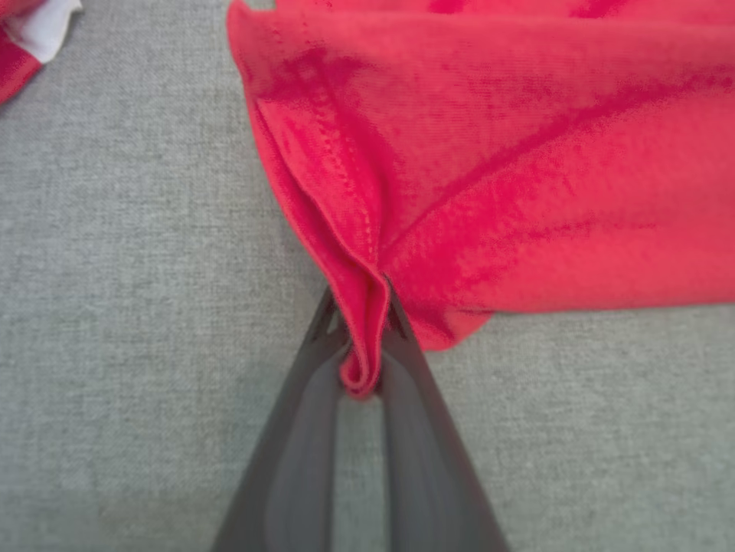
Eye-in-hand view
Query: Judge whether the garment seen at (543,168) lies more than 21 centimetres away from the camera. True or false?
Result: false
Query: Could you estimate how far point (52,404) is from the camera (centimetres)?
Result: 8.9 centimetres
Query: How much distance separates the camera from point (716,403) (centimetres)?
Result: 10.4 centimetres
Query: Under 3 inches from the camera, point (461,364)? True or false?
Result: false
